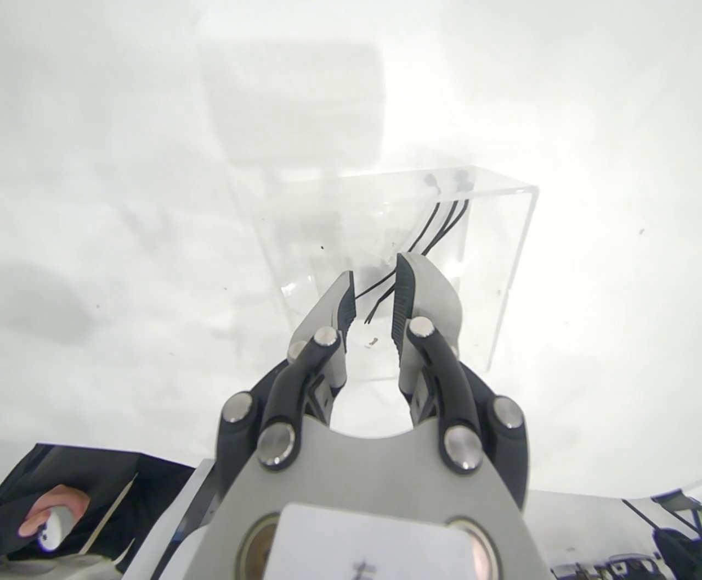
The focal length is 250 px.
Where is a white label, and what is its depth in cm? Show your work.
Pixel: (318, 542)
Endpoints: (273, 541), (470, 541)
Size in pixels = 470 - 273 = 197 px
Real size ≈ 3.8 cm
Distance from the camera = focal length × real size / size in pixels = 250 × 3.8 / 197 = 4.8 cm
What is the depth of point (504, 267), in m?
0.145
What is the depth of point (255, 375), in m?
0.185
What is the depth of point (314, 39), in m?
0.090
